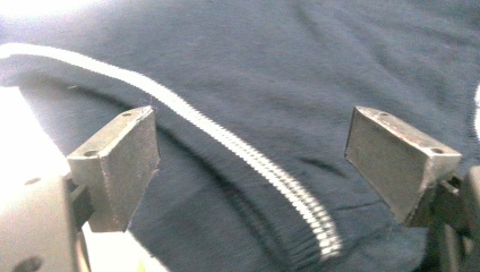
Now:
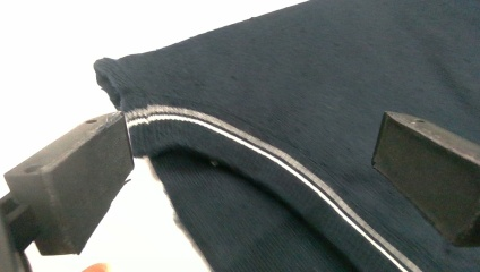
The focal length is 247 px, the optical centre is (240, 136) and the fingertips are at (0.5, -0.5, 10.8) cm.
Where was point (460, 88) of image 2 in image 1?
[314, 24]
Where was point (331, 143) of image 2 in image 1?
[183, 65]
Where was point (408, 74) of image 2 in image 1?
[269, 17]
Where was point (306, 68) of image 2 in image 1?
[176, 18]
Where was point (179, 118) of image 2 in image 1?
[38, 53]
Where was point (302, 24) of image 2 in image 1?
out of view
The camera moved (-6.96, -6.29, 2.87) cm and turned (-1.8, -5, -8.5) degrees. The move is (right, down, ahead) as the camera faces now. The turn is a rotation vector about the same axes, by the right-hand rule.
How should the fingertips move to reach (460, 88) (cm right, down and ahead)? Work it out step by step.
Match in image 1: (314, 24)
Lens distortion: small
With the camera's turn undone = (314, 24) rotated by (1.8, 5, 8.5) degrees = (357, 25)
Disparity in x = 357 - 460 = -103 px
Pixels from centre = 357 - 240 = 117 px
Depth = (focal length · move right - pixels from centre · move ahead) / disparity = (247 · (-6.96) - 117 · 2.87) / (-103) = (-1719.12 - 335.79) / (-103) = -2054.91 / (-103) = 20.0 cm
Right of the camera ≈ 18.0 cm
Down from the camera ≈ -3.9 cm
Offset = (right, down, depth) - fingertips = (18.0, -3.9, 20.0) - (0.5, -0.5, 10.8) = (17.5, -3.4, 9.2) cm
Between the fingers? no
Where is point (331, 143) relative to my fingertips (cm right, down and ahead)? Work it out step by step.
Match in image 1: (183, 65)
Lens distortion: small
With the camera's turn undone = (183, 65) rotated by (1.8, 5, 8.5) degrees = (216, 52)
Disparity in x = 216 - 331 = -115 px
Pixels from centre = 216 - 240 = -24 px
Depth = (focal length · move right - pixels from centre · move ahead) / disparity = (247 · (-6.96) - (-24) · 2.87) / (-115) = (-1719.12 - (-68.88)) / (-115) = -1650.24 / (-115) = 14.3 cm
Right of the camera = (x - centre x) · depth / focal length = (331 - 240) · 14.3 / 247 = 5.3 cm
Down from the camera = (y - centre y) · depth / focal length = (143 - 136) · 14.3 / 247 = 0.4 cm
Offset = (right, down, depth) - fingertips = (5.3, 0.4, 14.3) - (0.5, -0.5, 10.8) = (4.8, 0.9, 3.5) cm
Between the fingers? no
